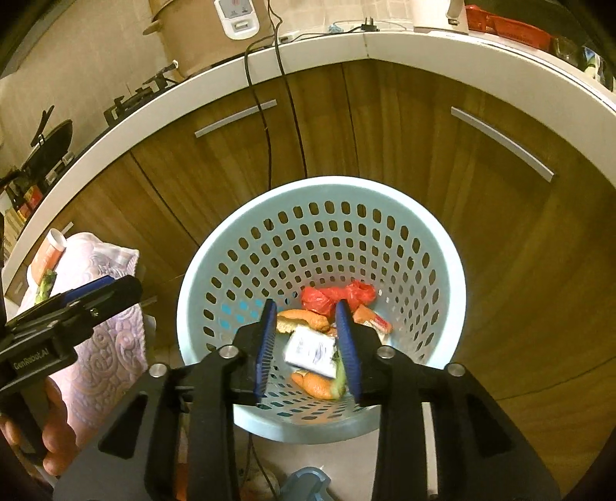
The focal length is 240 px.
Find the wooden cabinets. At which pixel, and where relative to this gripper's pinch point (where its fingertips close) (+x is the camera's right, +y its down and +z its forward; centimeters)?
(481, 193), offset (21.0, -10.7, 9.5)

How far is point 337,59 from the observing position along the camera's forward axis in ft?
0.930

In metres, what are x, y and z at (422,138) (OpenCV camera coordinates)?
(0.175, -0.172, 0.303)

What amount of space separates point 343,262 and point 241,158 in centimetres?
25.5

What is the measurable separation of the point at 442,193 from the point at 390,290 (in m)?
0.169

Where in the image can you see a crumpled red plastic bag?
(335, 297)

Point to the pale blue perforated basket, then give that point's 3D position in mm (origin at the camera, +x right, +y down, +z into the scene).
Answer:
[323, 193], at (20, -70, 280)

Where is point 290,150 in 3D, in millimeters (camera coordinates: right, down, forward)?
(-31, -185, 409)

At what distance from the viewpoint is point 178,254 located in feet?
1.669

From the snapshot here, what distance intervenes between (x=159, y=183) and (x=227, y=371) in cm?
42.7

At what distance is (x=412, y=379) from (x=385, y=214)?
0.704 feet

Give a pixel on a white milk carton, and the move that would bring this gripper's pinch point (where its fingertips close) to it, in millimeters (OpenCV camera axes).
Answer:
(311, 352), offset (4, 109, 192)

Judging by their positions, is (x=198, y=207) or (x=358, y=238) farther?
(x=198, y=207)

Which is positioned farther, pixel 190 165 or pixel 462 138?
pixel 190 165

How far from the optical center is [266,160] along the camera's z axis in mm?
410

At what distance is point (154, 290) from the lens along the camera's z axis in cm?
56.9

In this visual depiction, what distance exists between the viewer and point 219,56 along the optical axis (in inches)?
13.65

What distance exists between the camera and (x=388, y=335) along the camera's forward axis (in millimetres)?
344

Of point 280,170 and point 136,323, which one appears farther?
point 280,170

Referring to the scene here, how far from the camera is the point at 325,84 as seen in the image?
12.88 inches

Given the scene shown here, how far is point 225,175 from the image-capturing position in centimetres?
40.9
